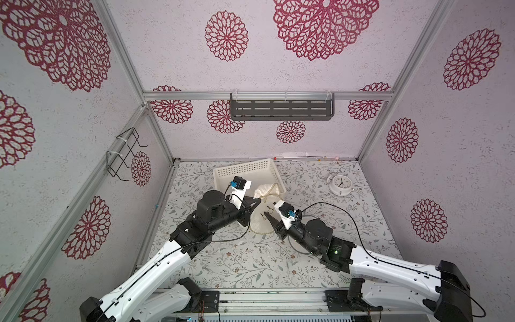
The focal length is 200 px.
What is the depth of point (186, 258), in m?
0.482
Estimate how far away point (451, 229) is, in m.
0.701
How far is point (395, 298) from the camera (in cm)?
54.6
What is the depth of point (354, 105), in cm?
102.2
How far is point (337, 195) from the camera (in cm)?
105.8
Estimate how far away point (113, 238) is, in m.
0.782
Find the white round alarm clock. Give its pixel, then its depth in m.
(340, 185), 1.059 m
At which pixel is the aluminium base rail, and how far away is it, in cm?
(301, 302), 76.4 cm
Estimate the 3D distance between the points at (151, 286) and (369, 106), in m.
1.179
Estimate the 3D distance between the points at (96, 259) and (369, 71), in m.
1.327
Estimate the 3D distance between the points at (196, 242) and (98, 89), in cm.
66.0
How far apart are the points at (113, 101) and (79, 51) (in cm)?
17.8
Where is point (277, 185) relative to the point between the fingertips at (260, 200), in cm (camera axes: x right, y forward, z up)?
6.2, 5.1, 4.9
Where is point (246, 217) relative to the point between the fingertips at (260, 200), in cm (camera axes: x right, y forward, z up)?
-4.2, -9.1, -4.0
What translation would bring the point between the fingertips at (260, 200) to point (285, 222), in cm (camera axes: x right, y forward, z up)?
7.2, -8.6, -5.5
